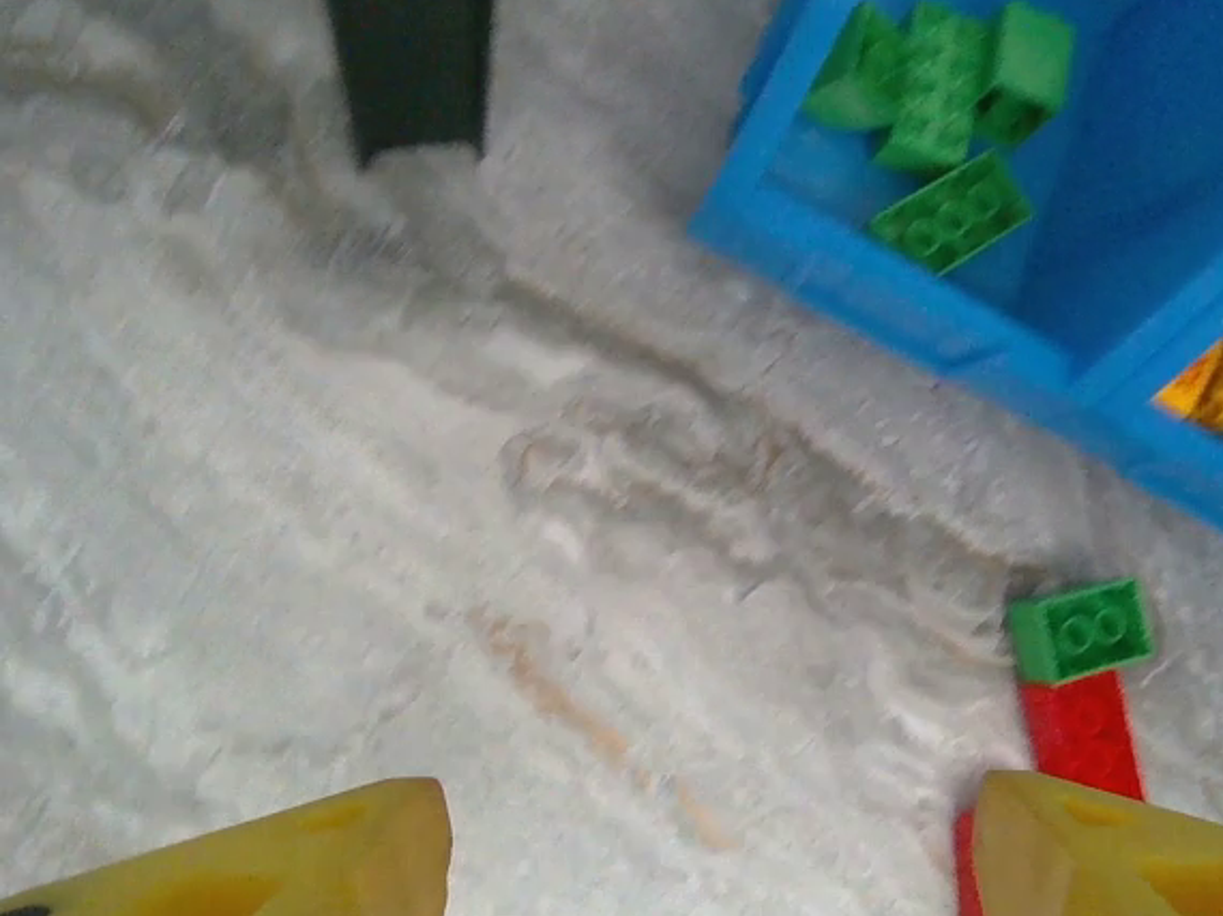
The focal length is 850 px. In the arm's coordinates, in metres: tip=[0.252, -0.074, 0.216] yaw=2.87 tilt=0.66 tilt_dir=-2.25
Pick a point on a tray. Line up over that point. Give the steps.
Tray: pixel (902, 290)
Spot straight below the gripper: (533, 694)
Error right in the picture ≈ 0.111 m
Error up in the picture ≈ 0.132 m
Picture right, in the arm's axes = (cos(yaw), sin(yaw)) = (cos(2.87), sin(2.87)) = (-0.963, 0.268)
Picture up, in the arm's axes = (-sin(yaw), cos(yaw)) = (-0.268, -0.963)
Move = error right × picture right + error up × picture up = 0.111 × (-0.963, 0.268) + 0.132 × (-0.268, -0.963) = (-0.142, -0.097) m
Target = tip + move = (0.252, -0.074) + (-0.142, -0.097) = (0.110, -0.171) m
Length of the move = √((-0.142)² + (-0.097)²) = 0.172 m
Lined up before moving (within 0.02 m)? 0.172 ≥ 0.02, so no
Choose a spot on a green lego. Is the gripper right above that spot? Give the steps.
Green lego: pixel (1080, 627)
Spot straight below the gripper: (533, 694)
Error right in the picture ≈ 0.206 m
Error up in the picture ≈ 0.022 m
Picture right, in the arm's axes = (cos(yaw), sin(yaw)) = (cos(2.87), sin(2.87)) = (-0.963, 0.268)
Picture up, in the arm's axes = (-sin(yaw), cos(yaw)) = (-0.268, -0.963)
Move = error right × picture right + error up × picture up = 0.206 × (-0.963, 0.268) + 0.022 × (-0.268, -0.963) = (-0.204, 0.034) m
Target = tip + move = (0.252, -0.074) + (-0.204, 0.034) = (0.048, -0.040) m
Length of the move = √((-0.204)² + 0.034²) = 0.207 m
Lined up (within 0.02 m)? 0.207 ≥ 0.02, so no
